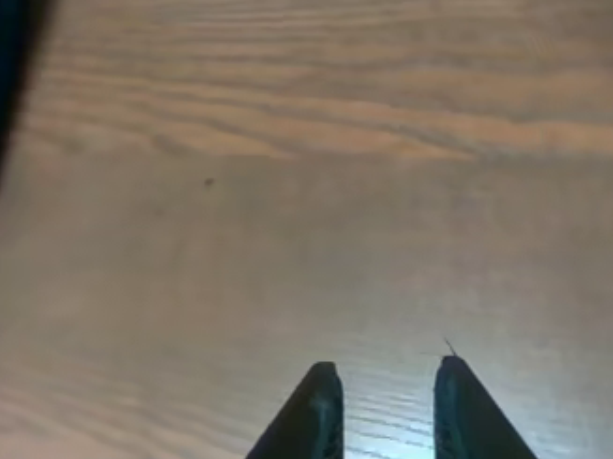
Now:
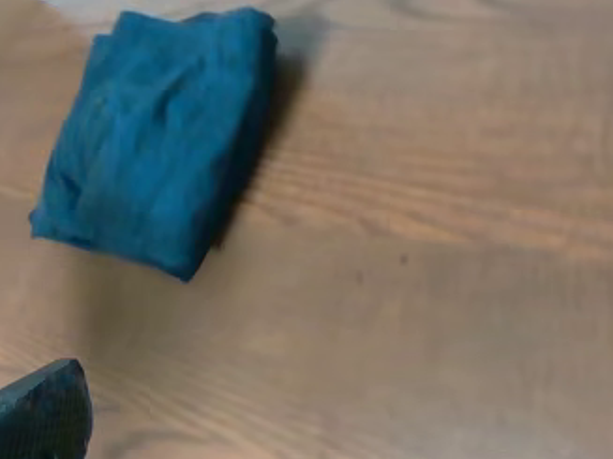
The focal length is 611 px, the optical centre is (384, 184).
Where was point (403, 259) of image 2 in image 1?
[210, 183]
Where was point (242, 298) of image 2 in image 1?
[29, 252]
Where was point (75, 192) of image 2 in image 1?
out of view
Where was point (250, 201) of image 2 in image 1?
[20, 126]
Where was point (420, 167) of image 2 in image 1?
[219, 59]
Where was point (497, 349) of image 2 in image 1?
[326, 286]
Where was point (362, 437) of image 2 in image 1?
[184, 407]
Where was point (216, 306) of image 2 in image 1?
[0, 264]
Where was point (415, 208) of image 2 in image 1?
[217, 115]
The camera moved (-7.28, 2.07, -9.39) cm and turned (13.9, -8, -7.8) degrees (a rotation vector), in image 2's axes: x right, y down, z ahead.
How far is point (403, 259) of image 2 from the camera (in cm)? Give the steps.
In image 1: (210, 183)
Lens distortion: small
Without the rotation = (210, 183) rotated by (-13.9, 8, 7.8) degrees = (288, 314)
Disparity in x = 288 - 403 = -115 px
Pixels from centre = 288 - 384 = -96 px
Depth = (focal length * move right - pixels from centre * move ahead) / disparity = (611 * (-7.28) - (-96) * (-9.39)) / (-115) = (-4448.08 - 901.44) / (-115) = -5349.52 / (-115) = 46.5 cm
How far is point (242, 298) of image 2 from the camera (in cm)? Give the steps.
In image 1: (29, 252)
Lens distortion: small
Without the rotation = (29, 252) rotated by (-13.9, 8, 7.8) degrees = (106, 355)
Disparity in x = 106 - 242 = -136 px
Pixels from centre = 106 - 384 = -278 px
Depth = (focal length * move right - pixels from centre * move ahead) / disparity = (611 * (-7.28) - (-278) * (-9.39)) / (-136) = (-4448.08 - 2610.42) / (-136) = -7058.5 / (-136) = 51.9 cm
